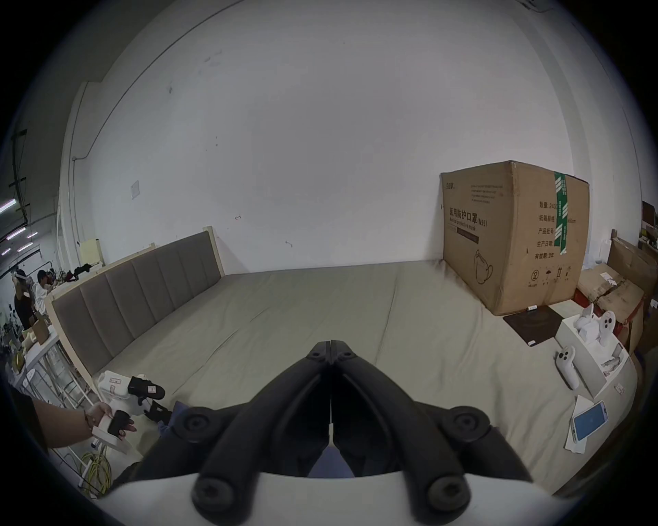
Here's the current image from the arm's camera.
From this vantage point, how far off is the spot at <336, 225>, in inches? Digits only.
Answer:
43.1
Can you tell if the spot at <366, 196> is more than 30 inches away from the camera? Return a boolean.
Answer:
True
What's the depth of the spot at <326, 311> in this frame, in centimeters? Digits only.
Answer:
70.3
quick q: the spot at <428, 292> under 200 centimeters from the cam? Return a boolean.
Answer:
True
